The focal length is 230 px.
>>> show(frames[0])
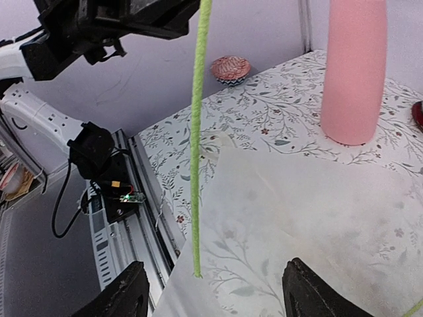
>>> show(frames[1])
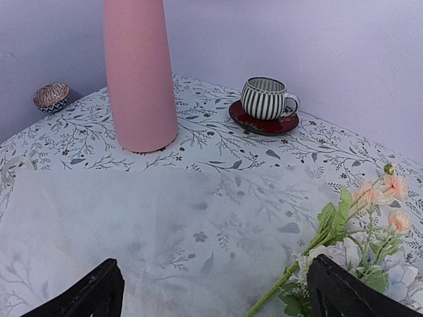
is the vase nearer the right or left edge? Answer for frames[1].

left

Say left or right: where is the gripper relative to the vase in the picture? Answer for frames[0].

left

